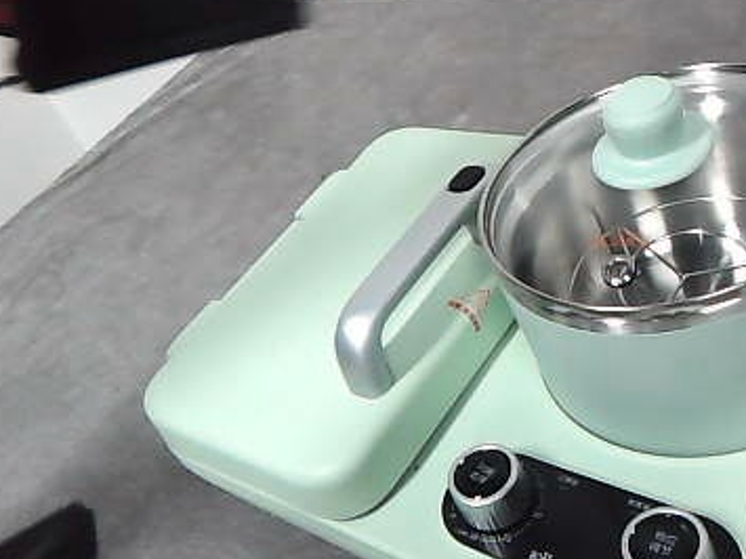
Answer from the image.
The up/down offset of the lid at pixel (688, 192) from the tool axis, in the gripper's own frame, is 2.5 cm down.
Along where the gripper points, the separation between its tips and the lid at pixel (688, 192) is 27.1 cm.
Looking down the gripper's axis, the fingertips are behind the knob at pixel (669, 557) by 19.1 cm.
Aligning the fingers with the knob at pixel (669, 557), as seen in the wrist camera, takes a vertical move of 14.5 cm down.
